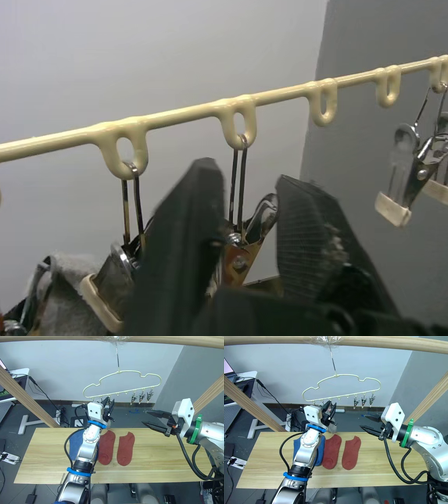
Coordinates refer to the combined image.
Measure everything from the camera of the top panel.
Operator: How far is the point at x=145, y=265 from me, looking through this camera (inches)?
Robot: 2.7 inches
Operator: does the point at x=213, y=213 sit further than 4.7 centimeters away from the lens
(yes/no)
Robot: Yes
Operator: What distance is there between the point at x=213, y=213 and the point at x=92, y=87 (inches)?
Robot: 26.2 inches
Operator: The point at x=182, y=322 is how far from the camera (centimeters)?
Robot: 5.6 centimeters
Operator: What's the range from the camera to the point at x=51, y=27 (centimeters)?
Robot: 58.5 centimeters
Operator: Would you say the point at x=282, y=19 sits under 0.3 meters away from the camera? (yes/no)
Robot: No
